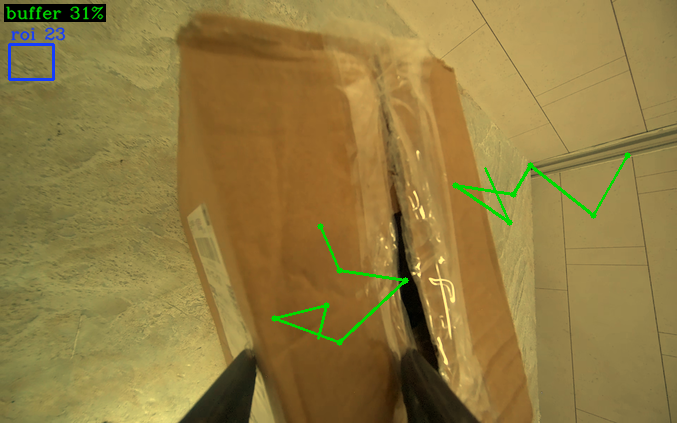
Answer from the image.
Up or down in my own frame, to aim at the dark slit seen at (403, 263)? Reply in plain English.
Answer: Up.
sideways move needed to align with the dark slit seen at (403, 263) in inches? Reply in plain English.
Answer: Just about 1.2 inches to the right.
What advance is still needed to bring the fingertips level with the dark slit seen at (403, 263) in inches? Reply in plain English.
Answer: 0.6 inches in the pointing direction.
